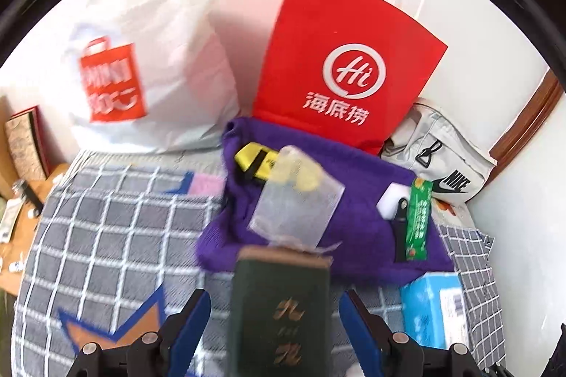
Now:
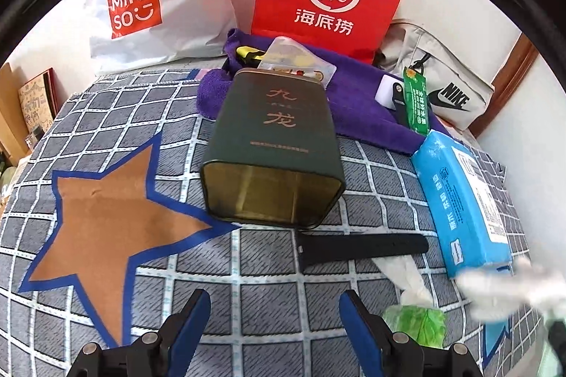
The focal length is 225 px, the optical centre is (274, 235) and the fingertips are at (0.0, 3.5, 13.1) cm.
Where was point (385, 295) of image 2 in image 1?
out of view
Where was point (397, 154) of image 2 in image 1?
[387, 285]
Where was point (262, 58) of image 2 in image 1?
[266, 180]
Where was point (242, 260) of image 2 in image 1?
out of view
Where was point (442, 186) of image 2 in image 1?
[420, 330]
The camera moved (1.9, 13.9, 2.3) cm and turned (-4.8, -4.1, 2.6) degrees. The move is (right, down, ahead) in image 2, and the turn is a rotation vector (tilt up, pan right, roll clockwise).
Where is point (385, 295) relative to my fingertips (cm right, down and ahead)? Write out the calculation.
Match in image 1: out of view, so can't triangulate
Depth ≈ 15.6 cm
Right of the camera ≈ 8.6 cm
Down from the camera ≈ 4.7 cm
From the fingertips = (right, down, depth) - fingertips = (8.6, 4.7, 15.6) - (0.0, 3.5, 13.1) = (8.6, 1.2, 2.5) cm
Between the fingers? no
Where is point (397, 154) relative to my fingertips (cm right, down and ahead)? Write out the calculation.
Match in image 1: (387, 285)
Lens distortion: too large to triangulate
Depth ≈ 23.5 cm
Right of the camera ≈ 15.1 cm
Down from the camera ≈ -9.9 cm
From the fingertips = (right, down, depth) - fingertips = (15.1, -9.9, 23.5) - (0.0, 3.5, 13.1) = (15.1, -13.4, 10.4) cm
Between the fingers? no
